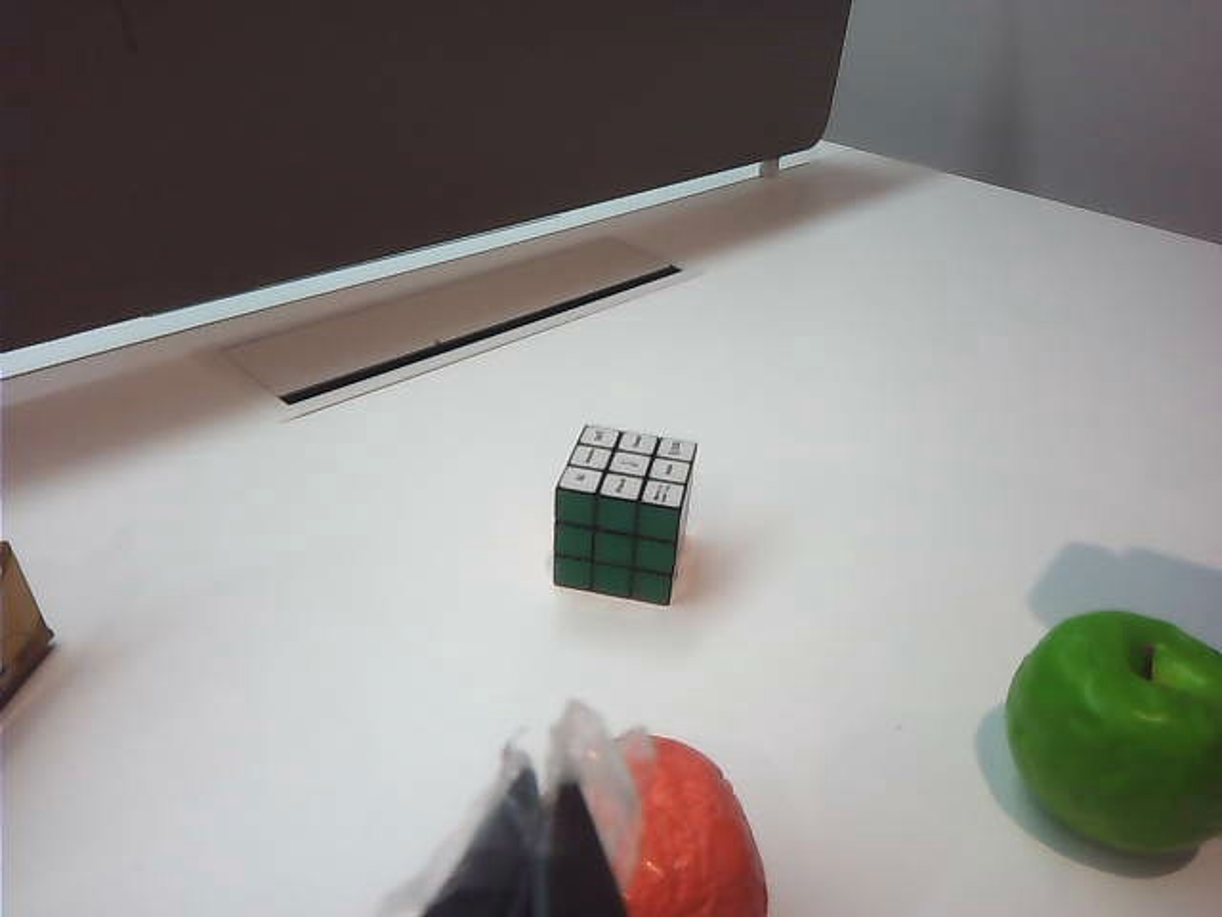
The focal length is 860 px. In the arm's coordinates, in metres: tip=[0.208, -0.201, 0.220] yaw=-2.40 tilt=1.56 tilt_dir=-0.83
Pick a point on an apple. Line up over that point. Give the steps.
Apple: at (1114, 705)
Where the gripper would land: below the picture
Gap right in the picture ≈ 0.167 m
Gap up in the picture ≈ 0.145 m
Picture right, in the arm's axes = (cos(yaw), sin(yaw)) = (cos(-2.40), sin(-2.40)) = (-0.737, -0.675)
Picture up, in the arm's axes = (-sin(yaw), cos(yaw)) = (0.675, -0.737)
Move = gap right * picture right + gap up * picture up = 0.167 * (-0.737, -0.675) + 0.145 * (0.675, -0.737) = (-0.025, -0.220) m
New position = tip + move = (0.208, -0.201) + (-0.025, -0.220) = (0.183, -0.421) m
Length of the move = sqrt((-0.025)^2 + (-0.220)^2) = 0.221 m
Lined up before moving (within 0.02 m)? 0.221 >= 0.02, so no
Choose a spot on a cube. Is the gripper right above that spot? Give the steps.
Cube: at (625, 478)
Where the gripper would land: below the picture
Gap right in the picture ≈ 0.006 m
Gap up in the picture ≈ 0.271 m
Picture right, in the arm's axes = (cos(yaw), sin(yaw)) = (cos(-2.40), sin(-2.40)) = (-0.737, -0.675)
Picture up, in the arm's axes = (-sin(yaw), cos(yaw)) = (0.675, -0.737)
Move = gap right * picture right + gap up * picture up = 0.006 * (-0.737, -0.675) + 0.271 * (0.675, -0.737) = (0.179, -0.204) m
New position = tip + move = (0.208, -0.201) + (0.179, -0.204) = (0.387, -0.405) m
Length of the move = sqrt(0.179^2 + (-0.204)^2) = 0.271 m
Lined up (within 0.02 m)? 0.271 >= 0.02, so no
